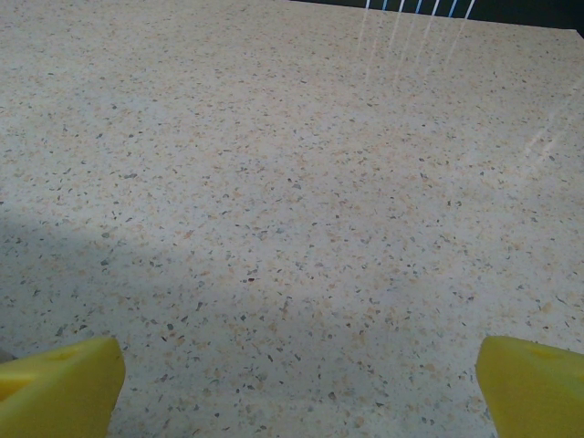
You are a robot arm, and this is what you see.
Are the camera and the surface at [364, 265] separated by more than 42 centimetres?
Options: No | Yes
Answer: No
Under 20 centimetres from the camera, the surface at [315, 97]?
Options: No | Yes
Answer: No
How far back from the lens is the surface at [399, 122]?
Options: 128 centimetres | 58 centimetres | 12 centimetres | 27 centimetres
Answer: 27 centimetres
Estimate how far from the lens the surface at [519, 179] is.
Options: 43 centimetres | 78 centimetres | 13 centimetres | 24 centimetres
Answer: 24 centimetres
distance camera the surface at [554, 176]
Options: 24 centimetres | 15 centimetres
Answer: 24 centimetres
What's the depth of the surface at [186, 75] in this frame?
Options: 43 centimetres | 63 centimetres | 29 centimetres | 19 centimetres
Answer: 29 centimetres
